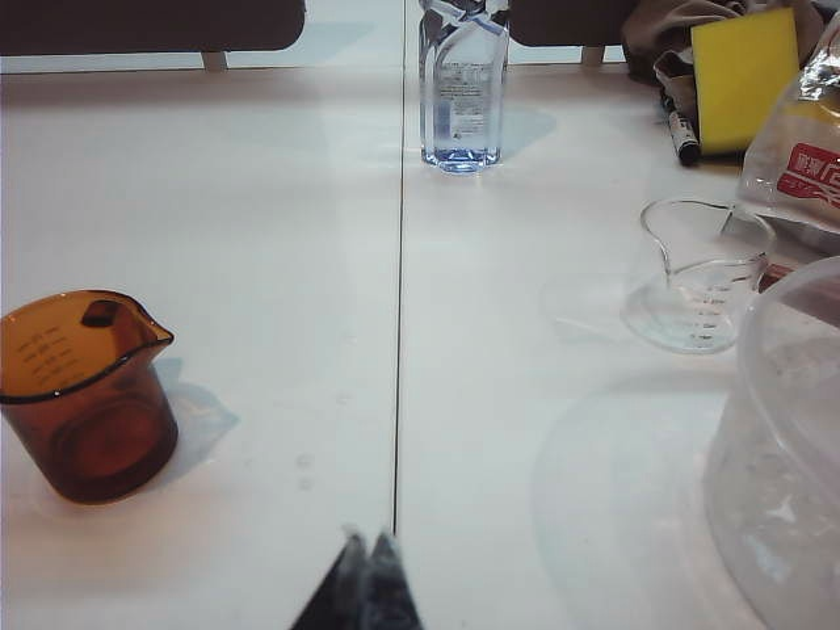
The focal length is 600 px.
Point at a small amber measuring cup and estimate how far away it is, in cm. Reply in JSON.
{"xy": [83, 399], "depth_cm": 19.6}
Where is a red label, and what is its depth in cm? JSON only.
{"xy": [811, 176], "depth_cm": 33.4}
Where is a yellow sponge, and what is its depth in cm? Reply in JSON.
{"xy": [744, 55], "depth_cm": 43.8}
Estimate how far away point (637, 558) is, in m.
0.210
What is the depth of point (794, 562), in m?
0.177
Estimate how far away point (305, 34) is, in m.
0.748
